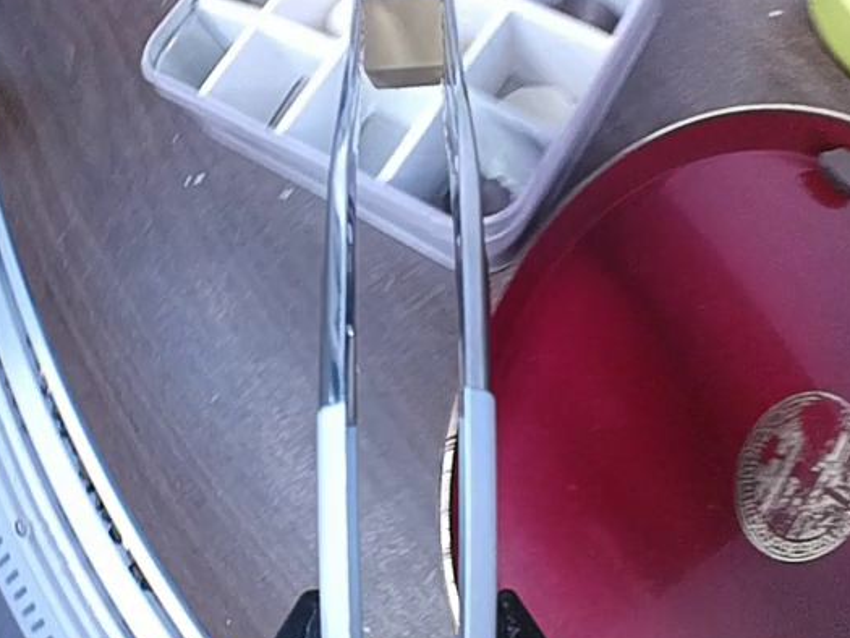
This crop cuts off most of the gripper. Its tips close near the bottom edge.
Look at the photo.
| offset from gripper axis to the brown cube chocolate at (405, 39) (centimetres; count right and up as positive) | (-0.1, 10.0) |
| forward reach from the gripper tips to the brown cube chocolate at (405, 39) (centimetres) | 7.5 |
